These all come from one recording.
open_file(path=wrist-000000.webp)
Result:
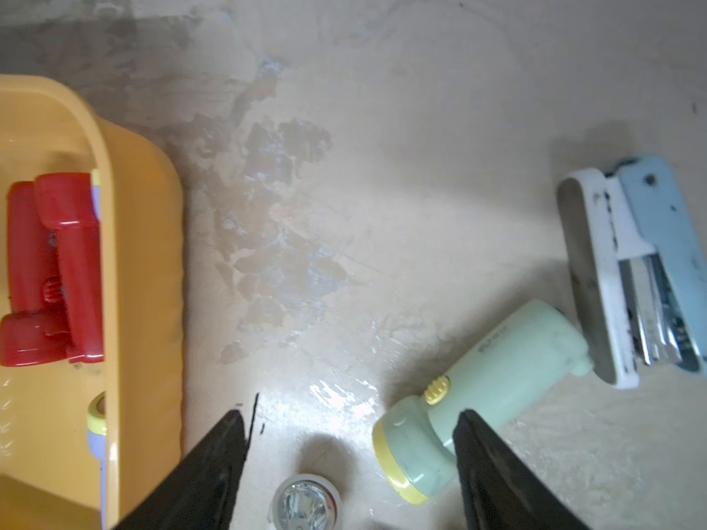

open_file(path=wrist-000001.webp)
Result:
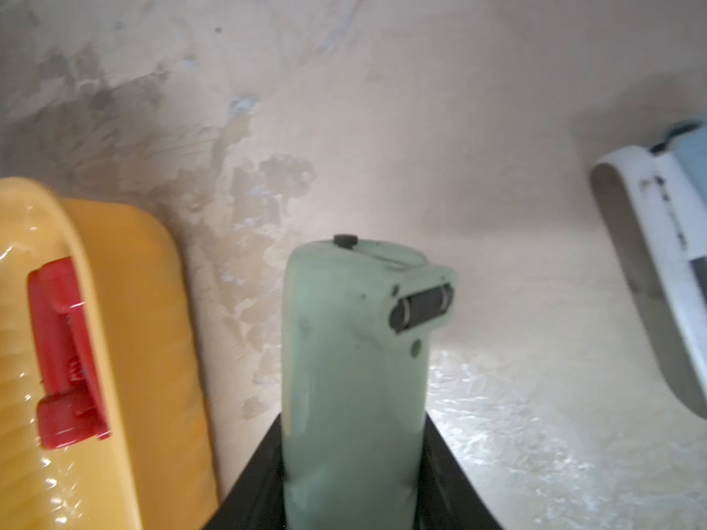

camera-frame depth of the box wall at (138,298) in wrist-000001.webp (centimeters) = 16.8
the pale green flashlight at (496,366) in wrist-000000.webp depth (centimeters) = 15.6
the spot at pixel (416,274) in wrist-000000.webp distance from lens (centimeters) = 19.1
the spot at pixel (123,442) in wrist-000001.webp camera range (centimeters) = 15.3
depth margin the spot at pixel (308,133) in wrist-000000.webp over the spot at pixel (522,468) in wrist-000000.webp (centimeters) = 12.6
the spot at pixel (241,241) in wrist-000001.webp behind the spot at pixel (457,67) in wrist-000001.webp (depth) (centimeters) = 5.2
